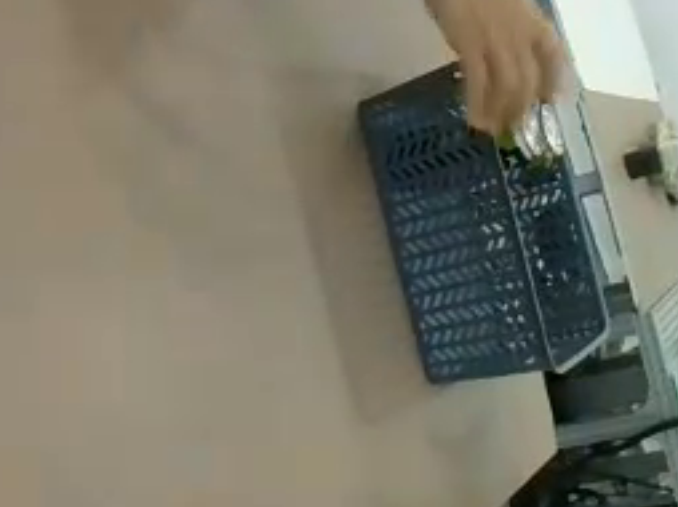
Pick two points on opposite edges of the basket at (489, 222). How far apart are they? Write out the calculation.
True size ≈ 27.4 cm
Edges: (444, 68), (526, 372)
Size in pixels = √((526 − 444)² + (372 − 68)²) = 315 px
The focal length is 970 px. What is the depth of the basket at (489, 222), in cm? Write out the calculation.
Distance from the camera = focal length × true size / size in pixels = 970 × 27.4 / 315 = 84.4 cm
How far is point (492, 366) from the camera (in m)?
0.851
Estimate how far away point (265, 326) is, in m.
0.697
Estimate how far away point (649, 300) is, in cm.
241.5
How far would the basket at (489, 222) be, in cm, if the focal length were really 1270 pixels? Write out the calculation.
Distance from the camera = focal length × true size / size in pixels = 1270 × 27.4 / 315 = 110.5 cm
